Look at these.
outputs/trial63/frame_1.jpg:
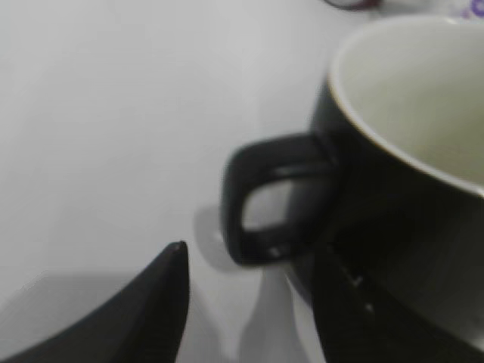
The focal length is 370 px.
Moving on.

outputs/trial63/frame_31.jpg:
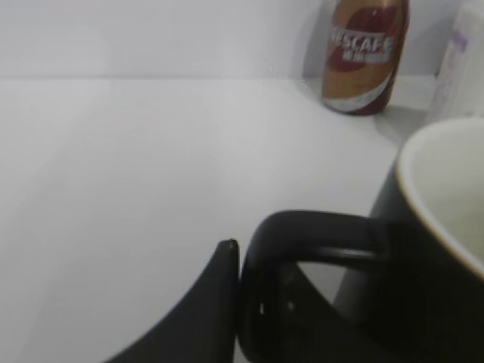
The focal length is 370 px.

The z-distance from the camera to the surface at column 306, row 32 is 34 cm.
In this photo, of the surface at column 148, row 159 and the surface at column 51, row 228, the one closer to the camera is the surface at column 51, row 228.
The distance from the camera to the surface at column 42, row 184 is 22 cm.
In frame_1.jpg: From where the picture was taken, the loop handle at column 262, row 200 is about 17 cm away.
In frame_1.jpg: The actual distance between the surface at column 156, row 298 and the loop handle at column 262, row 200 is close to 9 cm.
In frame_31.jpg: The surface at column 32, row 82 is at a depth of 34 cm.
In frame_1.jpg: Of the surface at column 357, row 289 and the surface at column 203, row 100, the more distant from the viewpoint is the surface at column 203, row 100.
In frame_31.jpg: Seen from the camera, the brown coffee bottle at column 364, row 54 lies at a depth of 27 cm.
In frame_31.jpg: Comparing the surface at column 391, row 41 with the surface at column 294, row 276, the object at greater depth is the surface at column 391, row 41.
